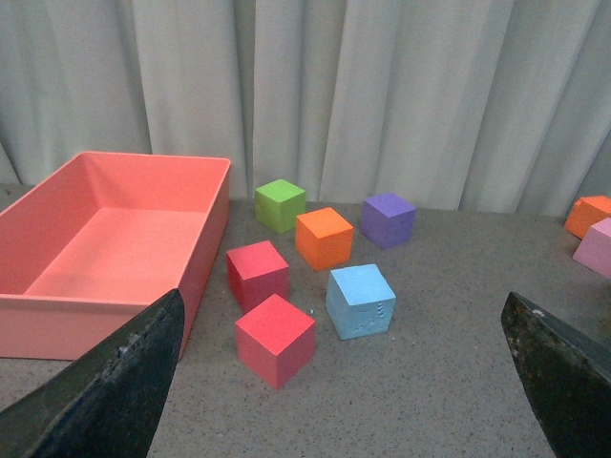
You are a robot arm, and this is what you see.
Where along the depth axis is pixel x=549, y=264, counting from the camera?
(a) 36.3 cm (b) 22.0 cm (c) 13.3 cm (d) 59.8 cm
(d) 59.8 cm
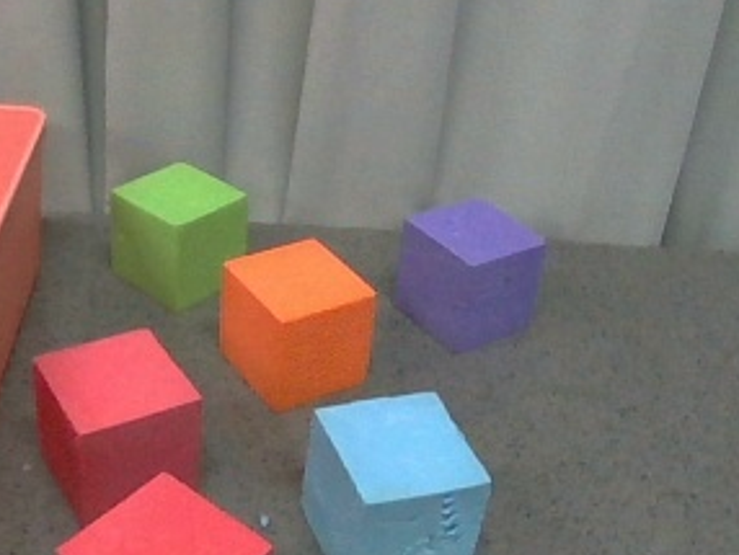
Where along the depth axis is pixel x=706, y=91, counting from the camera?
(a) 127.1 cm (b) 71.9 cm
(b) 71.9 cm
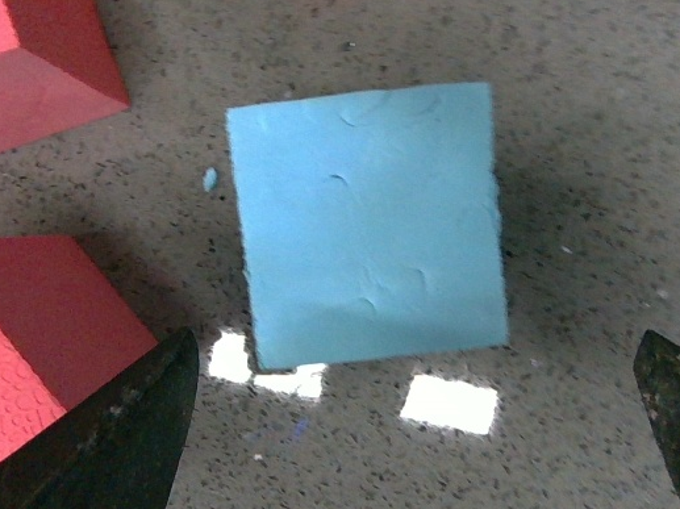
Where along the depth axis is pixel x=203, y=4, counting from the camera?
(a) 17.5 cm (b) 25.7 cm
(a) 17.5 cm
